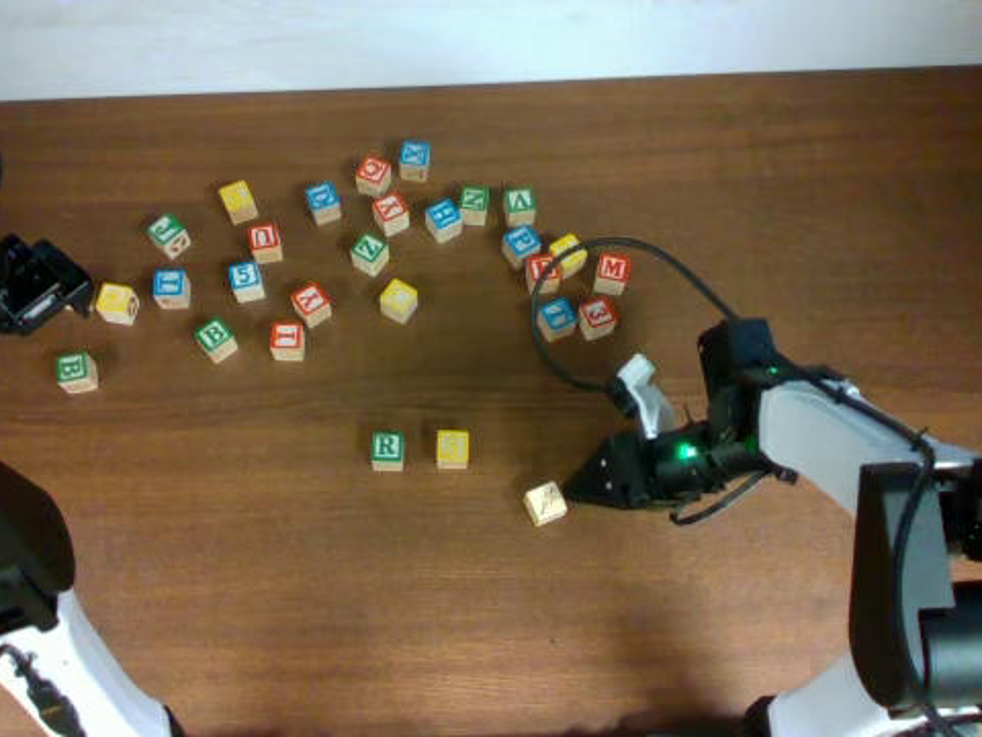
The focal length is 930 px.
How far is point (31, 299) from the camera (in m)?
0.711
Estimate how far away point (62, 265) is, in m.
0.749
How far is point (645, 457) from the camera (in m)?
0.802
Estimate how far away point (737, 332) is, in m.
0.779
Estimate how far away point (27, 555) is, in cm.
50.0
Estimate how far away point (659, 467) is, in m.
0.806
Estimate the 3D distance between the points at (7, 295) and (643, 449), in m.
0.523
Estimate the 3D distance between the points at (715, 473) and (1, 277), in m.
0.579
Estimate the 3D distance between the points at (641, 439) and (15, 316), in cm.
51.5
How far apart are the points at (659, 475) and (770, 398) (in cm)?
16.4
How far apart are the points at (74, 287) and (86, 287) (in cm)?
0.9
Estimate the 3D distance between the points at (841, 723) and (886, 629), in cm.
13.8
